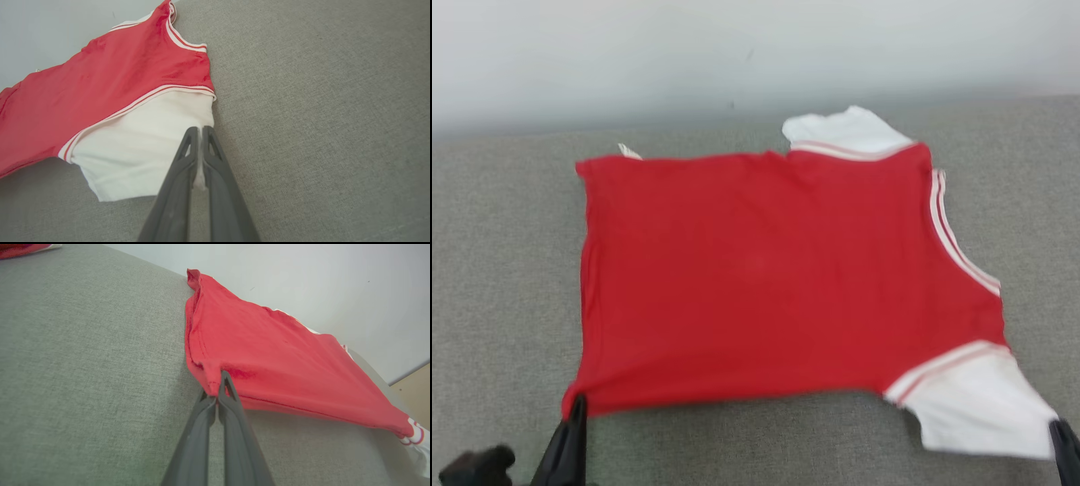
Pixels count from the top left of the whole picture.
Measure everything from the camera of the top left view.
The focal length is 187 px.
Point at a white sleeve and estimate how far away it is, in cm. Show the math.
Position in the image: (141, 158)
Edge pixels: (86, 181), (212, 114)
Apparent size = sqrt((212 - 86)**2 + (181 - 114)**2) = 143 px
Physical size ~ 12.6 cm
Depth = focal length * physical size / apparent size = 187 * 12.6 / 143 = 16.5 cm
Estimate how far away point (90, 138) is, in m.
0.17
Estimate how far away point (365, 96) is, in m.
0.15
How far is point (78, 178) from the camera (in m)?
0.21
